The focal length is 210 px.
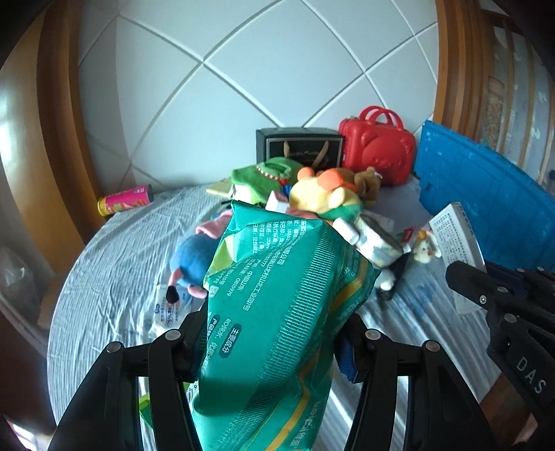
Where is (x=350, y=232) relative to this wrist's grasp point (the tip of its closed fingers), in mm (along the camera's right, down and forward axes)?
(132, -42, 217)

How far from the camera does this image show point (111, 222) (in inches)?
21.25

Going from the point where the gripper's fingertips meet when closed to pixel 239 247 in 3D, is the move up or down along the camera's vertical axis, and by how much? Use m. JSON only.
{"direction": "up", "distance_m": 0.030}

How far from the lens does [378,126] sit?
58.6 centimetres

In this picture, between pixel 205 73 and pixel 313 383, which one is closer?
pixel 313 383

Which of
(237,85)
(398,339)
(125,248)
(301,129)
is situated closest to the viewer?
(398,339)

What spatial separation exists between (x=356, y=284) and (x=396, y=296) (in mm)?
356

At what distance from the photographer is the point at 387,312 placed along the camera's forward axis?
1.090 ft

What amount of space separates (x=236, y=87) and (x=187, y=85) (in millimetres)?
159

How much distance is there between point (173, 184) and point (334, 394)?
2.516ft

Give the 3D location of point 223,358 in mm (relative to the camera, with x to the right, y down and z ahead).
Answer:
(-18, 43, 66)

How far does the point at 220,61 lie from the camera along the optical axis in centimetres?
48.2

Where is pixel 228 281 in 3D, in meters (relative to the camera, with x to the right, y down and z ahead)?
(-0.019, 0.019, 0.088)

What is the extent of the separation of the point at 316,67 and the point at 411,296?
743 millimetres

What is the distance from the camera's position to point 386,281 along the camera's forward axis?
33.2cm

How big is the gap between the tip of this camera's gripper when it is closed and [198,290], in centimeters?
24.7

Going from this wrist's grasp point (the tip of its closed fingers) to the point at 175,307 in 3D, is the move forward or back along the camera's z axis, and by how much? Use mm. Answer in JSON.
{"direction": "forward", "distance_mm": 186}

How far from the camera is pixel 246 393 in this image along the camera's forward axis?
60 millimetres

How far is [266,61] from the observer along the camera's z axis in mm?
514

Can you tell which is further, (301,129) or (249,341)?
(301,129)

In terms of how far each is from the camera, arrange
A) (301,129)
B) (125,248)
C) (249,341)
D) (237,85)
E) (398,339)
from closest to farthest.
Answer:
(249,341)
(398,339)
(125,248)
(237,85)
(301,129)

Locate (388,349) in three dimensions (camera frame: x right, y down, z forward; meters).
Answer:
(0.045, 0.044, 0.067)

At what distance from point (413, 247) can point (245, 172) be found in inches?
17.44

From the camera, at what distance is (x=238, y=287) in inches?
3.32

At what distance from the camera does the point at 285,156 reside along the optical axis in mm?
603

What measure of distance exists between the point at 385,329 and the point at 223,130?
0.706 m

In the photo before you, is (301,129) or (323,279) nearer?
(323,279)
